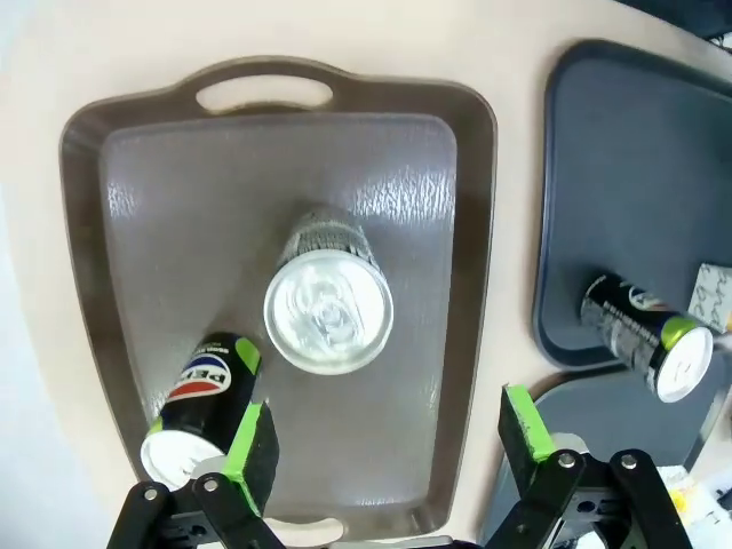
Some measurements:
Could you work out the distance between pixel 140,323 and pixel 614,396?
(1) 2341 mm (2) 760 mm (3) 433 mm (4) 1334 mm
(3)
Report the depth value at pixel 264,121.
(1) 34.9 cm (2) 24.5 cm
(2)
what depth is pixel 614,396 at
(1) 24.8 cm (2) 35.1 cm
(2)
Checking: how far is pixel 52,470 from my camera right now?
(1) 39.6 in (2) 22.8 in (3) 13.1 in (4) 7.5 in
(3)
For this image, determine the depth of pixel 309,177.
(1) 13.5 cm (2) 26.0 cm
(2)
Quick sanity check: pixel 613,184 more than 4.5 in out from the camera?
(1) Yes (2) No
(1)
